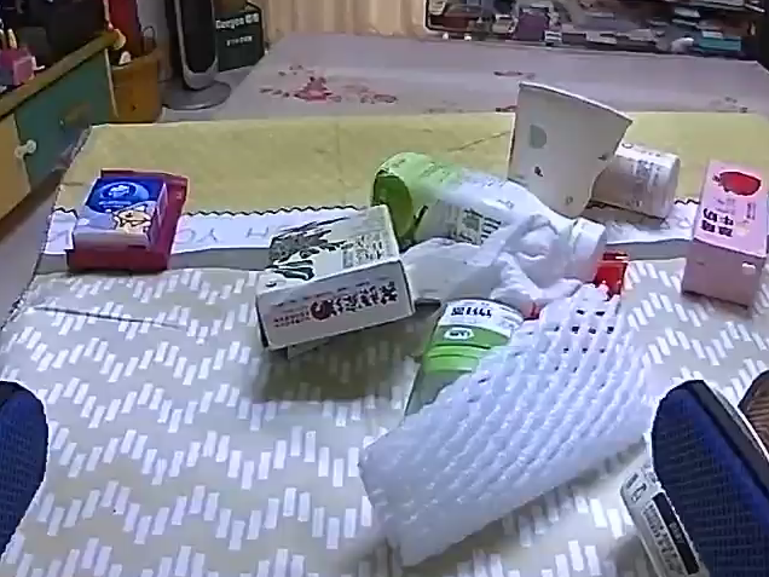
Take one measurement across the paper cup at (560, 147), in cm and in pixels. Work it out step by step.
True size ~ 6.9 cm
Edges: (514, 124), (604, 169)
Apparent size = sqrt((604 - 514)**2 + (169 - 124)**2) = 101 px
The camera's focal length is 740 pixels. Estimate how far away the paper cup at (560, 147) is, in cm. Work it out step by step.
Distance from the camera = focal length * true size / apparent size = 740 * 6.9 / 101 = 50.6 cm
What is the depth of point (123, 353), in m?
0.412
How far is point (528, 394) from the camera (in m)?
0.300
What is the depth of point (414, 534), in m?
0.273
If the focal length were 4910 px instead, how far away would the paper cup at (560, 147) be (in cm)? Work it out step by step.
Distance from the camera = focal length * true size / apparent size = 4910 * 6.9 / 101 = 335.4 cm
